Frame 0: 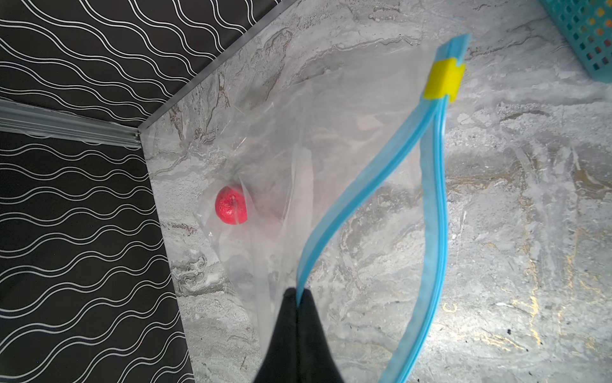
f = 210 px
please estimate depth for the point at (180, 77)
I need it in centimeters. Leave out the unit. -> 43.6
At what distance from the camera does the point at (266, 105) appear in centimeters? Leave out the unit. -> 35.3
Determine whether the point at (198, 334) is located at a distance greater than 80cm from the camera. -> nope
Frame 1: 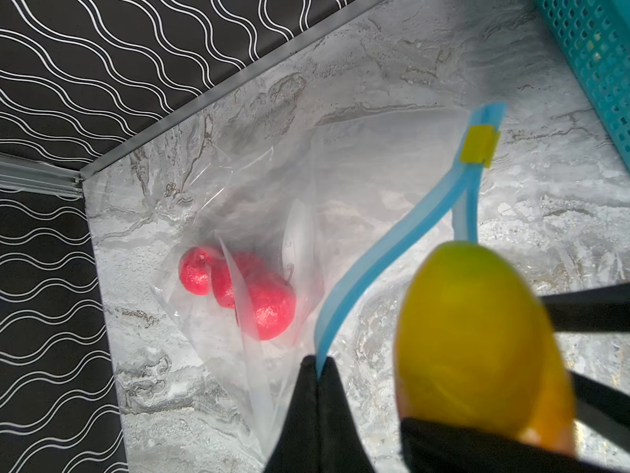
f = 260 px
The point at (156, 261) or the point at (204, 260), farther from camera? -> point at (156, 261)
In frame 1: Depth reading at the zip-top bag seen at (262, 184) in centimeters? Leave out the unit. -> 35.0
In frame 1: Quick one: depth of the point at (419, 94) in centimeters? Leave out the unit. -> 29.1
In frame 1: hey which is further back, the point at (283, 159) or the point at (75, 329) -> point at (75, 329)
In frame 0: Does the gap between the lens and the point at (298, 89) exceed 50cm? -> nope
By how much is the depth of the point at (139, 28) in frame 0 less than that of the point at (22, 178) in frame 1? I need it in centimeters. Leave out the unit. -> 9.3
